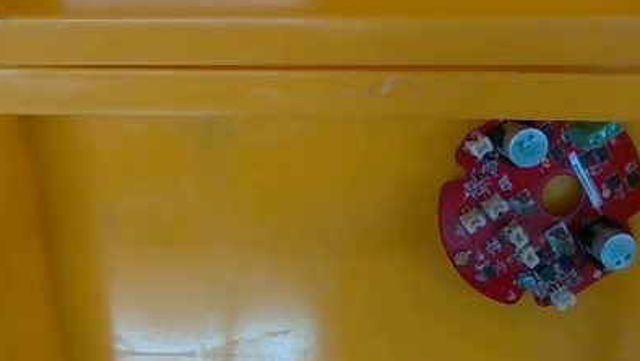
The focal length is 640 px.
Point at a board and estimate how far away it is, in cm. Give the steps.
Location: (543, 213)
Endpoints: (437, 213), (632, 217)
Apparent span = √((632 - 437)² + (217 - 213)²) = 195 px
Actual span ≈ 8.7 cm
Depth = focal length · actual span / apparent span = 640 · 8.7 / 195 = 28.6 cm
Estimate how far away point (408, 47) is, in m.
0.192
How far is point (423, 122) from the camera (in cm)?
26.4
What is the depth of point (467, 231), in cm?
26.4
